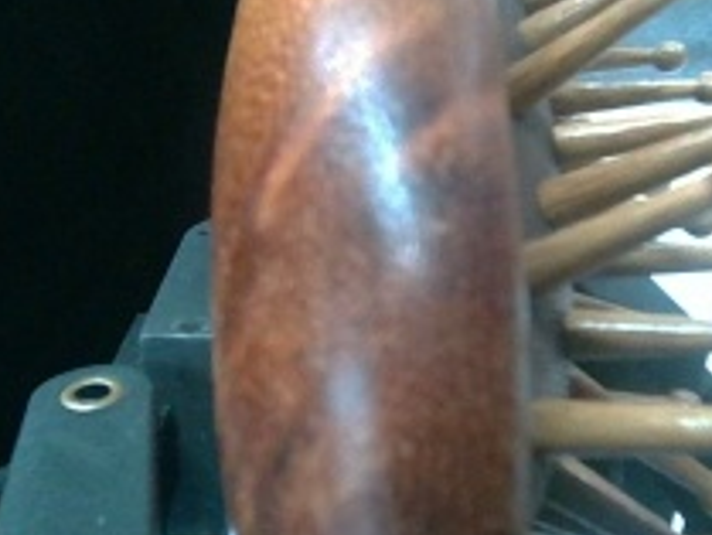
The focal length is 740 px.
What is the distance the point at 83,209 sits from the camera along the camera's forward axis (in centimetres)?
117.3

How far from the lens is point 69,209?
1.156 metres

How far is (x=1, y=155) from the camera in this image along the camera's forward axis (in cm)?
106.5

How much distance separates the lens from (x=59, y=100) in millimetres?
1098

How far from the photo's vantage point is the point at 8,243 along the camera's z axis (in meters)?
1.109

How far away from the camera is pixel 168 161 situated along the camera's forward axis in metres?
1.251

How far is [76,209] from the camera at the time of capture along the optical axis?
116.5 cm

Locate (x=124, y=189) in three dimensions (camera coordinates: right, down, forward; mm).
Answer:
(-385, -130, 1208)

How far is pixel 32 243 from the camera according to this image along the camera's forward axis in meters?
1.133

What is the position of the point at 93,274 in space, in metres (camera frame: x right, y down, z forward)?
(-0.438, 0.011, 1.215)

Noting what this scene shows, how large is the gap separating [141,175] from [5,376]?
38.9 centimetres

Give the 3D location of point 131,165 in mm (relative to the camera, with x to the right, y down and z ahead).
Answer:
(-374, -170, 1206)

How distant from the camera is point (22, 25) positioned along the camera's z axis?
1032 millimetres
